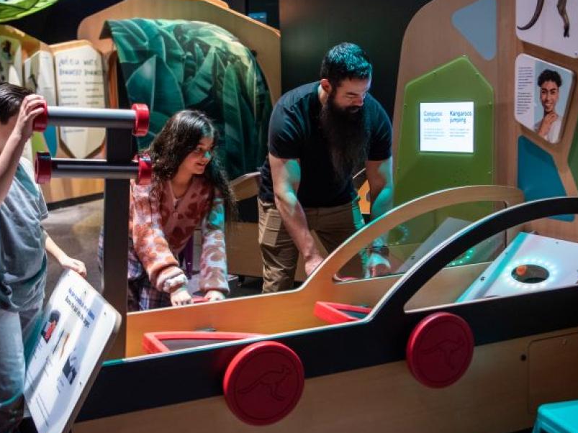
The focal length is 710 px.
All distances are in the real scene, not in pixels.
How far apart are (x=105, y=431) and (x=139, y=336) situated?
1.85 feet

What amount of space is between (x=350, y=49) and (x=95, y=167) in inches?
59.5

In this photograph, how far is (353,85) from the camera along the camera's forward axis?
2648 mm

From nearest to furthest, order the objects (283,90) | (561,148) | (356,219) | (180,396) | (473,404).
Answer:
(180,396) < (473,404) < (561,148) < (356,219) < (283,90)

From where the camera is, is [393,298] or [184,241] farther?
[184,241]

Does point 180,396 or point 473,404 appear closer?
point 180,396

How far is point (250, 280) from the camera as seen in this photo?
536cm

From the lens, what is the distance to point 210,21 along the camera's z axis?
229 inches

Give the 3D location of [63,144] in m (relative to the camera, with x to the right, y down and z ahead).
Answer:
(-2.85, -0.91, 9.07)

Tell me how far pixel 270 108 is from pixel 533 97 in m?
2.97

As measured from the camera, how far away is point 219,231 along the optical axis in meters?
2.33

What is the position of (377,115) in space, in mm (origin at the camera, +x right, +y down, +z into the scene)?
(367, -419, 2948)

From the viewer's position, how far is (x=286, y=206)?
2782 mm

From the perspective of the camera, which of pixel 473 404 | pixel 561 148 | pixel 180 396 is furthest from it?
pixel 561 148

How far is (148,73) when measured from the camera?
5.22 metres

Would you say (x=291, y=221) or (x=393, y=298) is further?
(x=291, y=221)

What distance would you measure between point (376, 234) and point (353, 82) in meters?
0.58

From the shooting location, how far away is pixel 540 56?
265 centimetres

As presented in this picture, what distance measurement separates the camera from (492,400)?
210 centimetres

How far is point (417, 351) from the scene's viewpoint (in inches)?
74.7

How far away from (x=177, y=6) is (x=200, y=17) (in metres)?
0.32

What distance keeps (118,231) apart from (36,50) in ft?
25.2

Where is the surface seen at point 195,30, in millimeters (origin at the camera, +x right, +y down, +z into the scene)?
(-715, -1423, 5467)
